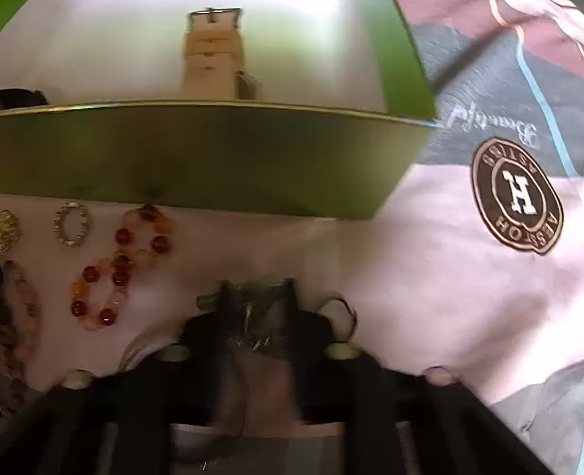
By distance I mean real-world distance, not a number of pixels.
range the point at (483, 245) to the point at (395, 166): 8.9 cm
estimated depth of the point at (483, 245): 15.7 cm
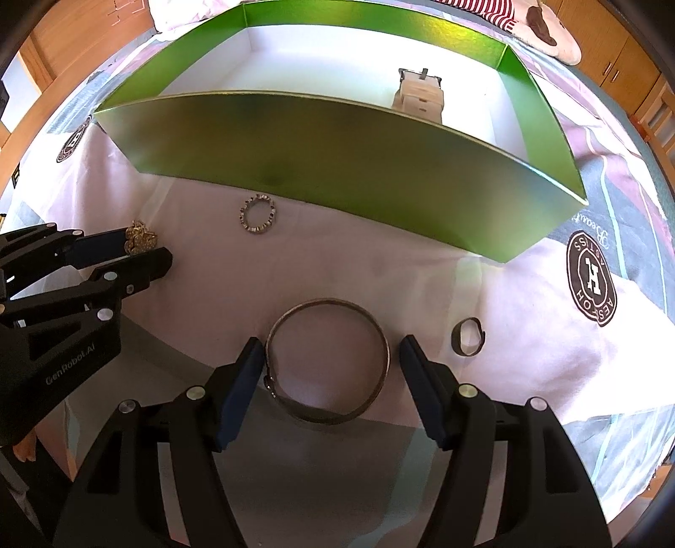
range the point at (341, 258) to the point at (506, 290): 9.9 cm
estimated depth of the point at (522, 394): 10.9 cm
